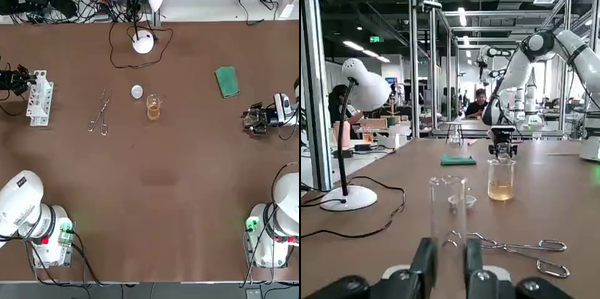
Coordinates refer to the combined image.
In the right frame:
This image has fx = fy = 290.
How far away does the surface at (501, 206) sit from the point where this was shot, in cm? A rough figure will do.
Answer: 70cm
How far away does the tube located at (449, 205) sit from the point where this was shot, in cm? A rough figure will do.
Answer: 14cm
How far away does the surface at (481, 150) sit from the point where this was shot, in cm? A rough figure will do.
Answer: 152cm
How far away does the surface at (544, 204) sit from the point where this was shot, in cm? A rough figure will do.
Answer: 71cm
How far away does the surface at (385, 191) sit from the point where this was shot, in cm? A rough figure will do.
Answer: 84cm
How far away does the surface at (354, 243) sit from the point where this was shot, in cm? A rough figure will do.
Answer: 53cm
